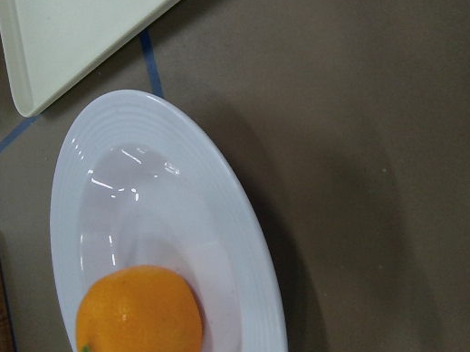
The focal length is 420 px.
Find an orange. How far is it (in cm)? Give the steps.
Pixel: (139, 323)
Opposite edges: (77, 318), (200, 318)
Apparent size = 200 - 77 = 123 px
Physical size ≈ 6.8 cm
Distance = focal length × physical size / apparent size = 420 × 6.8 / 123 = 23.2 cm
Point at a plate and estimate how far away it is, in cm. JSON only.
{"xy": [147, 192], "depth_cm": 26.6}
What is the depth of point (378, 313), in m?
0.17
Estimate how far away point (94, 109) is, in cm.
24.9
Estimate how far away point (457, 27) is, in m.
0.14
